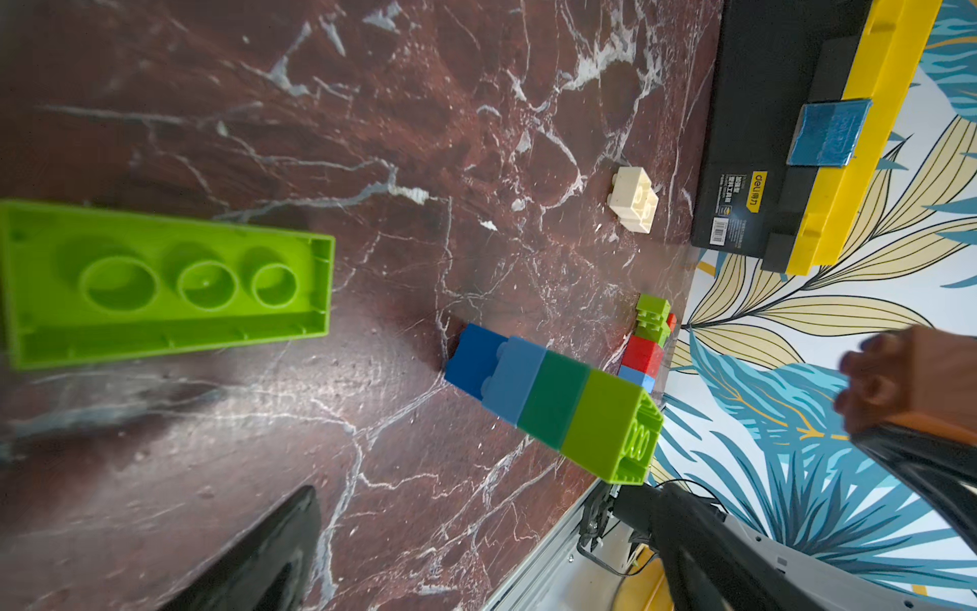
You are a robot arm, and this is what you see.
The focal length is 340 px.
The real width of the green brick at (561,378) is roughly 2 cm.
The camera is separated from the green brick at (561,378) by 13 cm.
